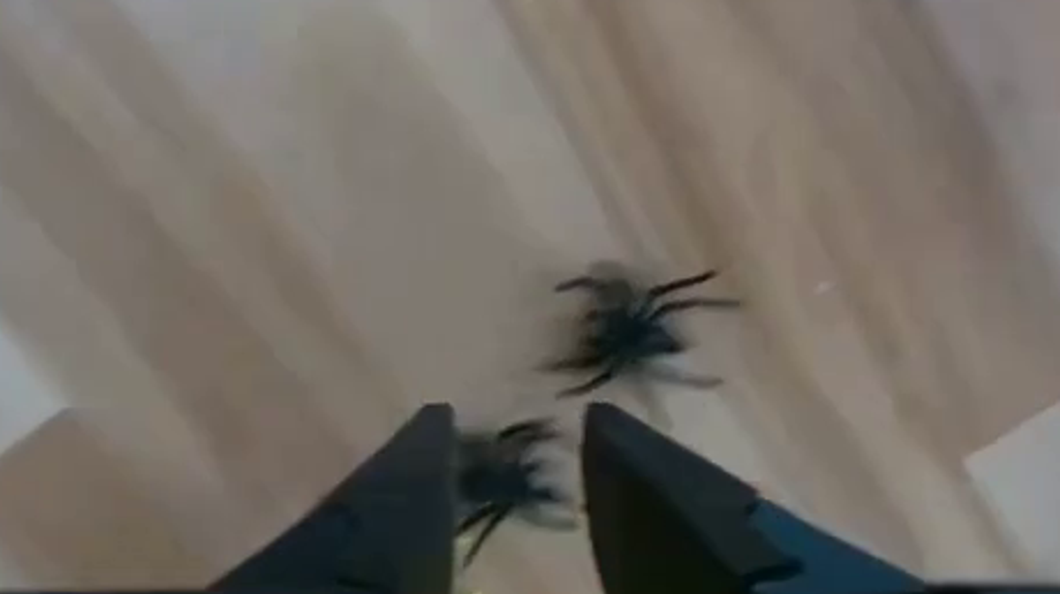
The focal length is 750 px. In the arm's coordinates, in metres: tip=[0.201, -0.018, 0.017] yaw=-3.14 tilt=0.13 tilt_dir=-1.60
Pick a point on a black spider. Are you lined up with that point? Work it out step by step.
Black spider: at (625, 337)
Spot straight below the gripper: (516, 368)
Offset right in the image ≈ 0.020 m
Offset up in the image ≈ 0.006 m
Image right, in the arm's axes = (cos(yaw), sin(yaw)) = (cos(-3.14), sin(-3.14)) = (-1.000, -0.002)
Image up, in the arm's axes = (-sin(yaw), cos(yaw)) = (0.002, -1.000)
Move = offset right * image right + offset up * image up = 0.020 * (-1.000, -0.002) + 0.006 * (0.002, -1.000) = (-0.020, -0.006) m
New position = tip + move = (0.201, -0.018) + (-0.020, -0.006) = (0.181, -0.024) m
Distance to move = sqrt((-0.020)^2 + (-0.006)^2) = 0.021 m
Lined up (within 0.02 m)? 0.021 >= 0.02, so no
